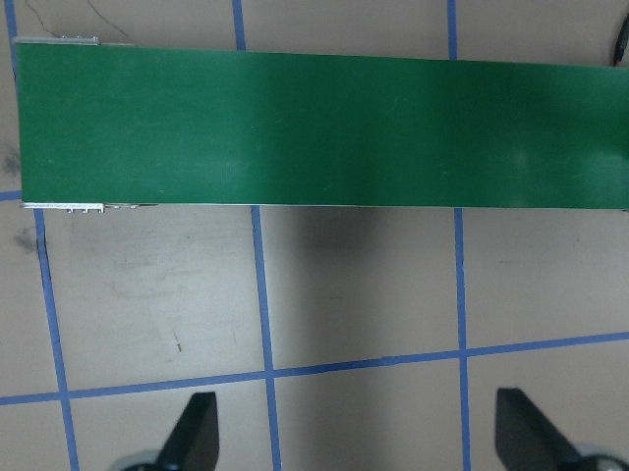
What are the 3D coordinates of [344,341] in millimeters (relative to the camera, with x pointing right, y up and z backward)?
(31, -131, -556)

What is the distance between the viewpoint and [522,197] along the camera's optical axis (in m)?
0.481

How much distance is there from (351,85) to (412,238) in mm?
198

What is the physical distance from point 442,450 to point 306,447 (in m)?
0.176

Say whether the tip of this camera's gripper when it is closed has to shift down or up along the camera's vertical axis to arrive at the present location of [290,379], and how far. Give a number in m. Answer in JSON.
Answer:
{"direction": "down", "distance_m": 0.118}

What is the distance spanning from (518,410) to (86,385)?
538mm

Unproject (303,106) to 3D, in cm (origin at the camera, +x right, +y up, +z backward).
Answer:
(-1.6, 12.8, -45.4)

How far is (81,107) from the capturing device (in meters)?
0.435

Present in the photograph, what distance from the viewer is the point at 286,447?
1.850 ft

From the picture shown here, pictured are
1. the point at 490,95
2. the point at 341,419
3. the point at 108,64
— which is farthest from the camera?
the point at 341,419

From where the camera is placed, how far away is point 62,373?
0.531m

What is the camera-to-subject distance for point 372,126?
1.515 ft

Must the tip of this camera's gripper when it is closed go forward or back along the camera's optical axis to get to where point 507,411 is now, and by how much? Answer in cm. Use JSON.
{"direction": "back", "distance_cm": 2.5}

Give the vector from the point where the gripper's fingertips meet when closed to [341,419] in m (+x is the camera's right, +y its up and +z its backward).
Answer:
(0.016, -0.172, -0.406)

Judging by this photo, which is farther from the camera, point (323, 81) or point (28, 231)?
point (28, 231)

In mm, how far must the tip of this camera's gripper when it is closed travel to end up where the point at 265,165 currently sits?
328

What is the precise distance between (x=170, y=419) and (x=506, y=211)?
0.480m

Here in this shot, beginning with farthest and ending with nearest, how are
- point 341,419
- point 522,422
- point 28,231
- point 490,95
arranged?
point 341,419, point 28,231, point 490,95, point 522,422

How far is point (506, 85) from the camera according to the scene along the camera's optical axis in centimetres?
47.1

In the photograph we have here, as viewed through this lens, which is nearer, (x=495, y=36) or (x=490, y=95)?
(x=490, y=95)

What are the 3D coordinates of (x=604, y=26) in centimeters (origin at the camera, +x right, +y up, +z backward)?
(34.3, 25.1, -54.2)

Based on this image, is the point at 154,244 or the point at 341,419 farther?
the point at 341,419

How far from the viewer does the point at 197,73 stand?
1.449 ft

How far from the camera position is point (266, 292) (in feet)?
1.777

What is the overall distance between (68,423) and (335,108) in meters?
0.479

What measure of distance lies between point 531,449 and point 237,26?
50.4 centimetres

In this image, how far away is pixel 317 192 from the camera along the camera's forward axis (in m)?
0.461
